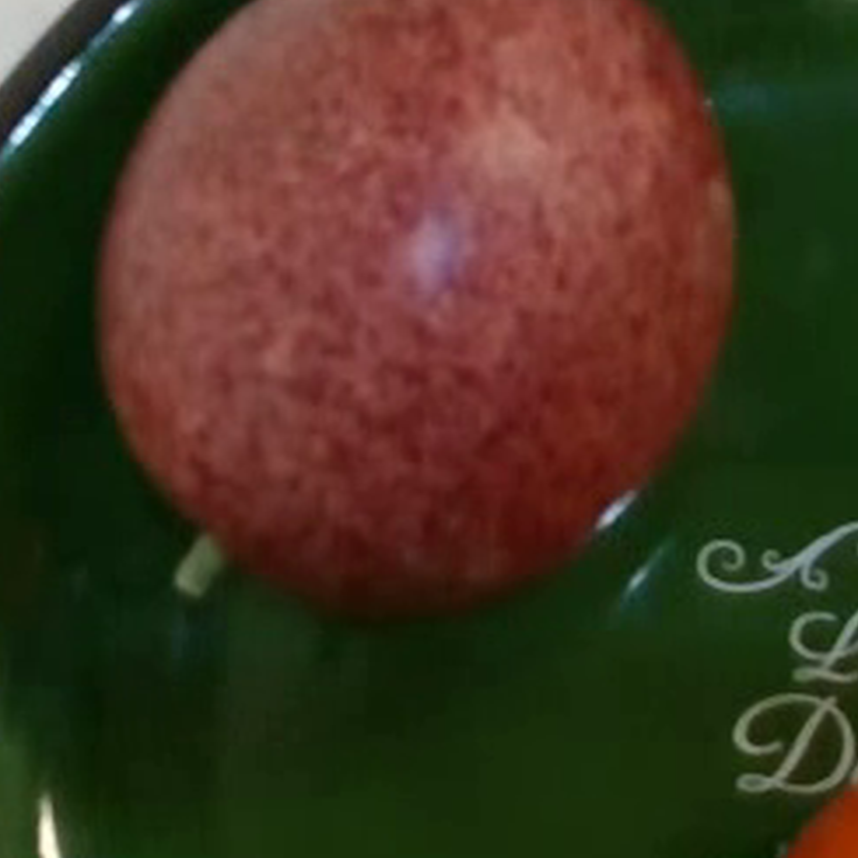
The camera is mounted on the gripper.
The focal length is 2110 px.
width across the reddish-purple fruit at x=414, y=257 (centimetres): 6.2
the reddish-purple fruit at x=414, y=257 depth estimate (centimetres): 17.9
